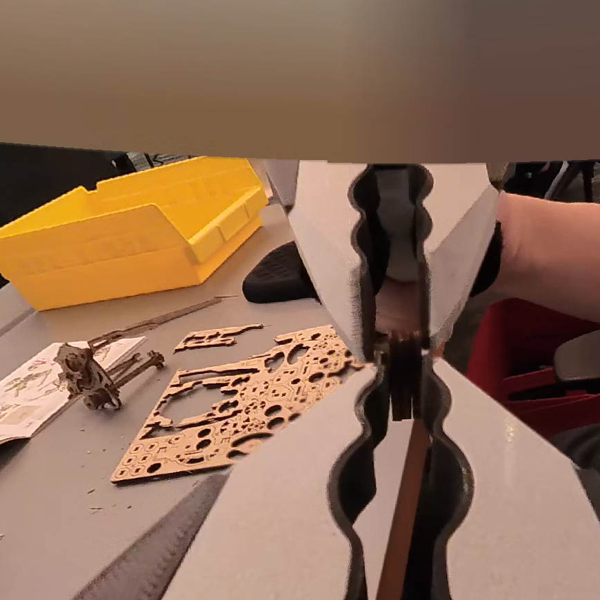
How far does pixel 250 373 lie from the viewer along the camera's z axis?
0.458m

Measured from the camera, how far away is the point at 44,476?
17.22 inches

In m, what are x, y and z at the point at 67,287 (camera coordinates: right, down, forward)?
(-0.278, -0.002, 0.783)

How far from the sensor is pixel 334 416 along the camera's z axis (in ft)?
0.356

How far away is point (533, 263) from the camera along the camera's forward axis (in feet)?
1.130

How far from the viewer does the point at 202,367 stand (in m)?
0.510

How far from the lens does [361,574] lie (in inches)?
2.80

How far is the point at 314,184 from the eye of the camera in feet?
0.651

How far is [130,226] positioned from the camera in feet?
2.258

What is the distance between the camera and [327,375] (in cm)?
41.5
